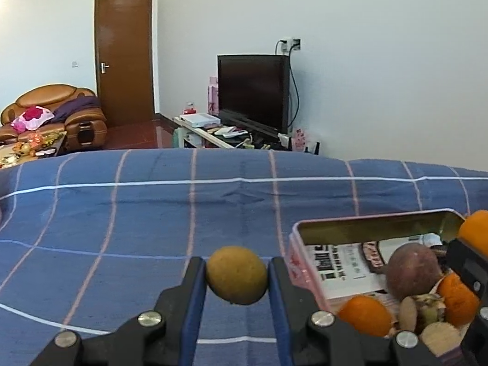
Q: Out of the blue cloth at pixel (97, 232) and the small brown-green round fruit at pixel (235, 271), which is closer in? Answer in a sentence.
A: Of the two, the blue cloth at pixel (97, 232) and the small brown-green round fruit at pixel (235, 271), the one nearest the camera is the small brown-green round fruit.
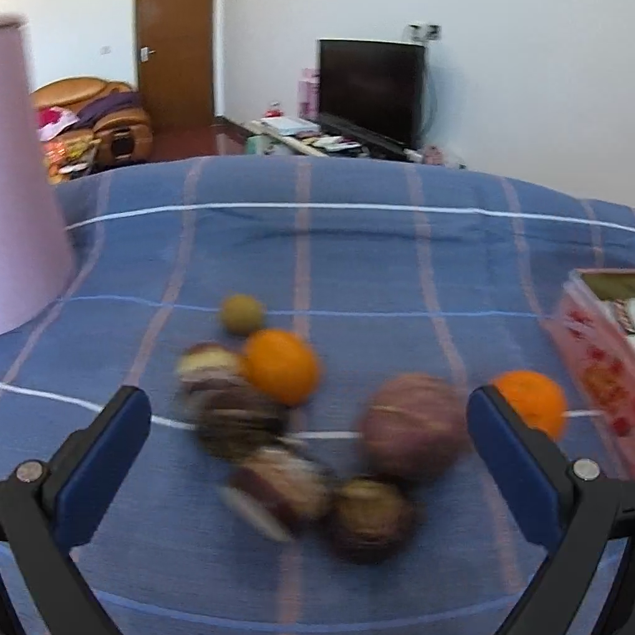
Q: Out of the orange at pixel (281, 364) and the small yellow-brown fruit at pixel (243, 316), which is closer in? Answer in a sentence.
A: Of the two, the orange at pixel (281, 364) and the small yellow-brown fruit at pixel (243, 316), the one nearest the camera is the orange.
